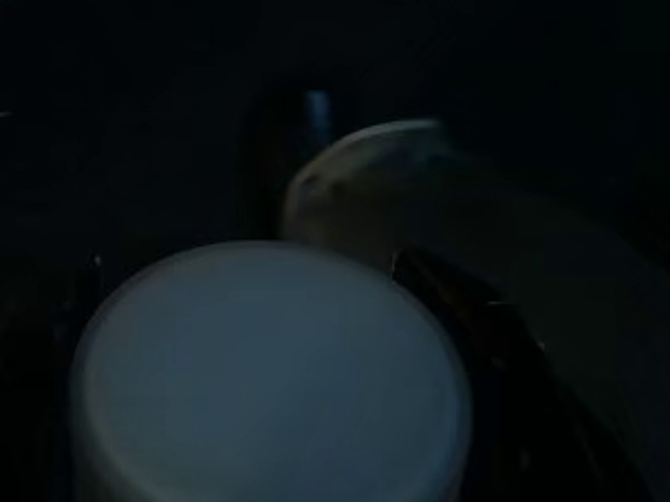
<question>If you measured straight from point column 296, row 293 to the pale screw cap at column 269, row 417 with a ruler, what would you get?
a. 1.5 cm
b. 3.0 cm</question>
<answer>a</answer>
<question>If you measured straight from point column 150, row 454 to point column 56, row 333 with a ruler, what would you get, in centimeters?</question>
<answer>1.8 cm</answer>
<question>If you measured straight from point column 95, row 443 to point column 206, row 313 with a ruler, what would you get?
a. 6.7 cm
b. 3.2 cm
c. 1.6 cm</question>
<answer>c</answer>
